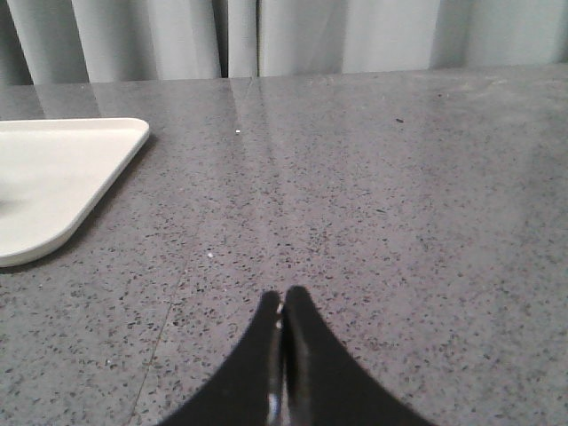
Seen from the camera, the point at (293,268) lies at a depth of 25.1cm.
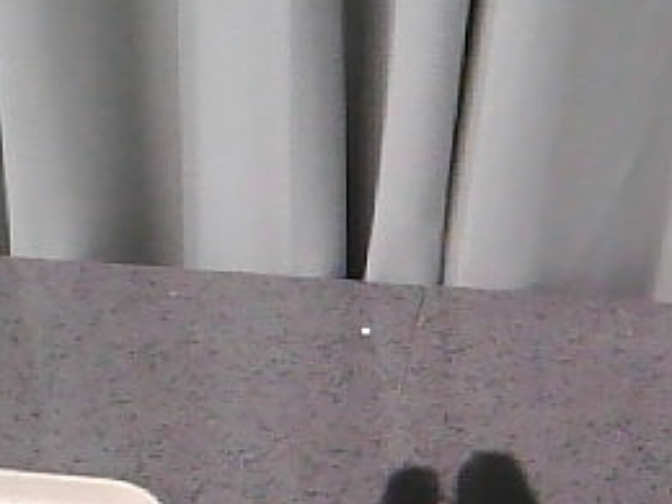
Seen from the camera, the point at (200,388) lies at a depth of 60.9cm.
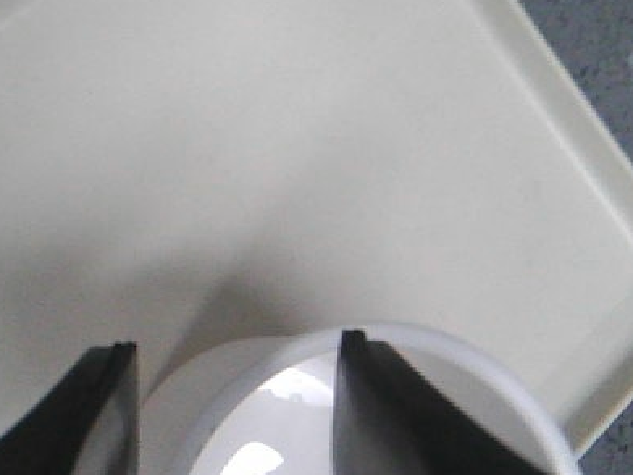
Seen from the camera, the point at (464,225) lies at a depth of 27.0cm.
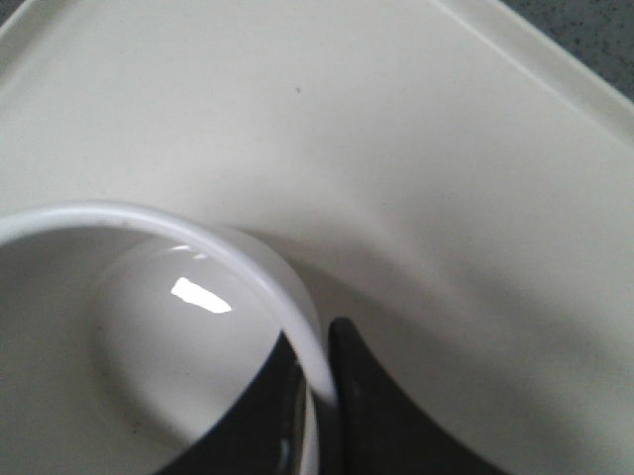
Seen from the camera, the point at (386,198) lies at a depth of 18.7cm.
